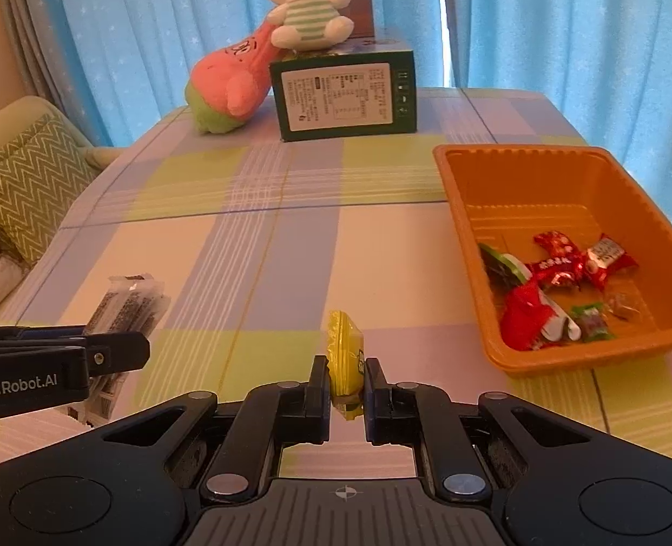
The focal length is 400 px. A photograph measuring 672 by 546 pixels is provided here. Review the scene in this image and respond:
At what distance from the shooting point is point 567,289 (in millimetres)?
321

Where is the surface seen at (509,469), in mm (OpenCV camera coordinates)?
(32, 37, 64)

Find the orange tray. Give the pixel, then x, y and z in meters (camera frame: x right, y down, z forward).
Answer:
(582, 353), at (0.147, 0.048, 0.207)

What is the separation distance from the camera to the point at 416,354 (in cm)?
30.1

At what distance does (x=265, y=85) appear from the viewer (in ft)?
2.058

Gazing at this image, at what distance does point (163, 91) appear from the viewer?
1067mm

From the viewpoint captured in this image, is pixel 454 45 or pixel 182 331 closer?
pixel 182 331

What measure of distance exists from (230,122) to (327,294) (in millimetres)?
407

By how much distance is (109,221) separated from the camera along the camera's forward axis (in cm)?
49.4

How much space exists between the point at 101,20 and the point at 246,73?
852mm

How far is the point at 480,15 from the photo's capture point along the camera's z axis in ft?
2.188

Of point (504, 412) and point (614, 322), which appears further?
point (614, 322)

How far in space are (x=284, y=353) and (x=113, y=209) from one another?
1.228 feet

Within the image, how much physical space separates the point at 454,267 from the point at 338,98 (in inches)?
12.36

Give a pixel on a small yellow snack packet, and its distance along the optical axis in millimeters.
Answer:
(343, 354), 124 millimeters

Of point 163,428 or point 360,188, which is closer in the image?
point 163,428

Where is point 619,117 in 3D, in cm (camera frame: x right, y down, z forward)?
(60.2, -33.0, 66.4)

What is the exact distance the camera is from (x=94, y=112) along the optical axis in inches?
49.17

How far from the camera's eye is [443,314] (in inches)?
12.84
